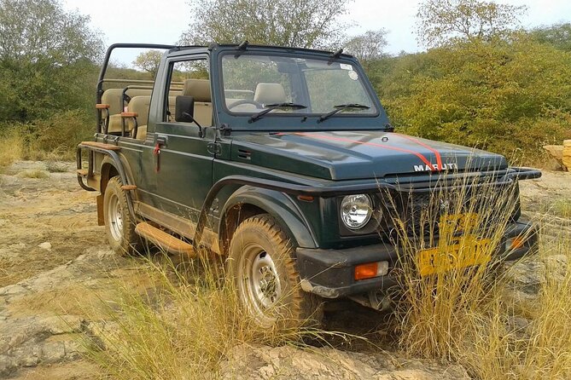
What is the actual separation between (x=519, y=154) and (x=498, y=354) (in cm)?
1083

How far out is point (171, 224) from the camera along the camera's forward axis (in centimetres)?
442

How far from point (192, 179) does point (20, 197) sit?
690 centimetres

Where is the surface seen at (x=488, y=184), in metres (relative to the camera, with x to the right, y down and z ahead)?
(1.16, -0.03, 3.05)

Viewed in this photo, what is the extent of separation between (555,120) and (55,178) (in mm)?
12344

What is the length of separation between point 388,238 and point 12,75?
68.4ft

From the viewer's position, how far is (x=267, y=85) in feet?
13.5

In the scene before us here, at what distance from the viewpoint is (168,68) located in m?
4.59

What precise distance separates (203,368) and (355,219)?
1.08 m

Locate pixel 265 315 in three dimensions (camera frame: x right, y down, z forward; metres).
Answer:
(-0.11, 0.72, 3.05)

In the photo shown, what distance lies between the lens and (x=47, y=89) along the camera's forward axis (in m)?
20.6

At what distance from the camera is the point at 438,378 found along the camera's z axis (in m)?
2.65

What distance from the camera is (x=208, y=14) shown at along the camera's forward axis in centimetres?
2728

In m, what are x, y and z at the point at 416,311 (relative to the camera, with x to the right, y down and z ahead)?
(0.72, 0.67, 2.95)

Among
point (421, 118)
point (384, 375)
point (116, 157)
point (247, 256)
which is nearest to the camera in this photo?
point (384, 375)

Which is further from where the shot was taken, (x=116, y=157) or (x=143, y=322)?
(x=116, y=157)

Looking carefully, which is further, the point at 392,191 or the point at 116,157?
the point at 116,157

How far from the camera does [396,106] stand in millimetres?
14703

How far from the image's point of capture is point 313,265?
2713 millimetres

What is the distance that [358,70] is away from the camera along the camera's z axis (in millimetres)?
4738

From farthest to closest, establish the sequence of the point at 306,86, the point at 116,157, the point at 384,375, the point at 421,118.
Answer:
the point at 421,118
the point at 116,157
the point at 306,86
the point at 384,375

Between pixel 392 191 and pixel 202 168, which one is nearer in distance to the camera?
pixel 392 191

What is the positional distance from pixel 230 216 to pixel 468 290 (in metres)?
1.53
